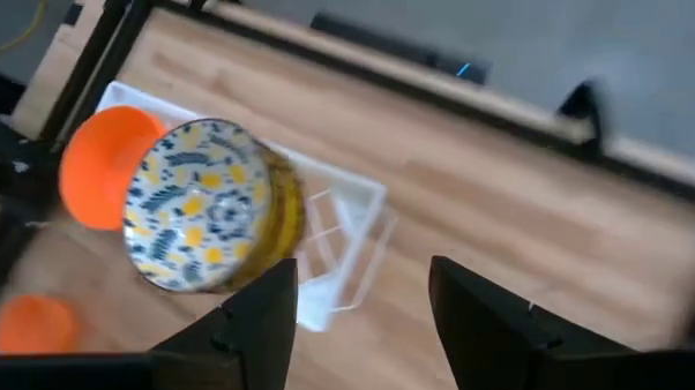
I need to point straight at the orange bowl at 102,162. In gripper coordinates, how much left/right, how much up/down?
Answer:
24.7 cm to the left and 3.3 cm down
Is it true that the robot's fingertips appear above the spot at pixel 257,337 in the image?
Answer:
yes
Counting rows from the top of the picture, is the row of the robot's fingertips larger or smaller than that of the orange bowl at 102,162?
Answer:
larger
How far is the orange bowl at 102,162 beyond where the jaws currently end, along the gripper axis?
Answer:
27.7 cm
